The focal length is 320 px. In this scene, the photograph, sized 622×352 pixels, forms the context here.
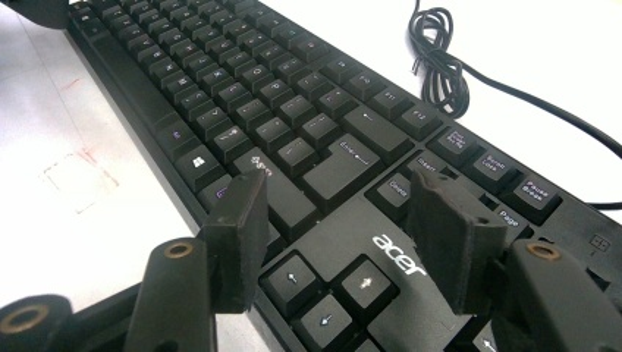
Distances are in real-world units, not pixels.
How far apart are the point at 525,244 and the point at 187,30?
0.768 feet

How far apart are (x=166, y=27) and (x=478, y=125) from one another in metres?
0.217

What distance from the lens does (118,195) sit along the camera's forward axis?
0.539 ft

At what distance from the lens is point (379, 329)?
107 mm

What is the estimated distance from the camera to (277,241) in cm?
12.6

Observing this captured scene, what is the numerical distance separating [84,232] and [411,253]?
0.151m

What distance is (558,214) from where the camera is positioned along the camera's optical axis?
0.128m

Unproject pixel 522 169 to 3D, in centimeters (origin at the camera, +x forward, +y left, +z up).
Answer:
(13.8, -9.3, 0.3)

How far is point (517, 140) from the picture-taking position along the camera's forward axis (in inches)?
6.95

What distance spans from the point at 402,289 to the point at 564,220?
0.240ft

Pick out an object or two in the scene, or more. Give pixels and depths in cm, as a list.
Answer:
- Acer logo (399, 254): 12.1 cm
- arrow keys (326, 319): 10.7 cm

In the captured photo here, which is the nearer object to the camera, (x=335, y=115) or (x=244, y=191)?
(x=244, y=191)

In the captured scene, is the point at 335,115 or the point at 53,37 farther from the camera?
the point at 53,37

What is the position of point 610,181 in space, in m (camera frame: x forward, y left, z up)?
(0.159, -0.151, -0.002)

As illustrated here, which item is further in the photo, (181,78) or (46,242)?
(181,78)

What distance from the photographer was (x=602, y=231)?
0.123 m

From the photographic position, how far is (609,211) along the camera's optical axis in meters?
0.146

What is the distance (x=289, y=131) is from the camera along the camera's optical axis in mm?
156
